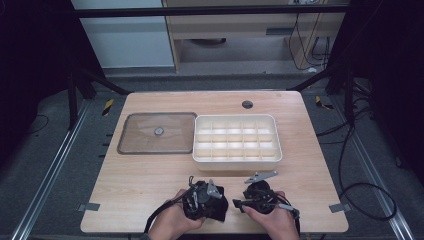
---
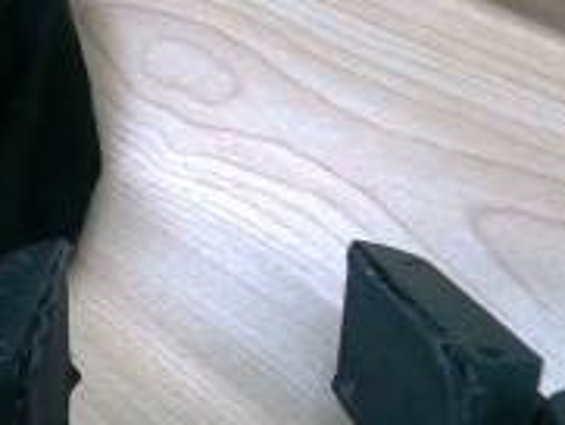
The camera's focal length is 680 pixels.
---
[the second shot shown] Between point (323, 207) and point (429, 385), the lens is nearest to point (429, 385).
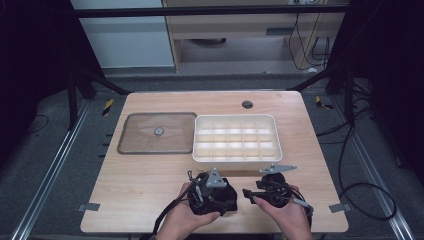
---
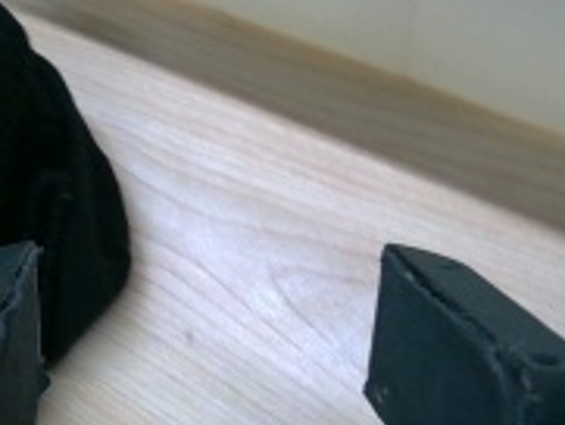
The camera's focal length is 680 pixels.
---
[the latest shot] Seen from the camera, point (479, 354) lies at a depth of 7.8 centimeters.
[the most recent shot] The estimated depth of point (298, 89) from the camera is 19.5 centimeters.
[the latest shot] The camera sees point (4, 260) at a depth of 7.5 centimeters.
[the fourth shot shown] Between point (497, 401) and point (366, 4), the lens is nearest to point (497, 401).
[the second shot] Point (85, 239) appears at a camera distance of 13.8 centimeters.
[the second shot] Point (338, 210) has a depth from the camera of 13.7 centimeters.
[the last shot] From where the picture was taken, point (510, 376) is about 7.4 centimeters away.
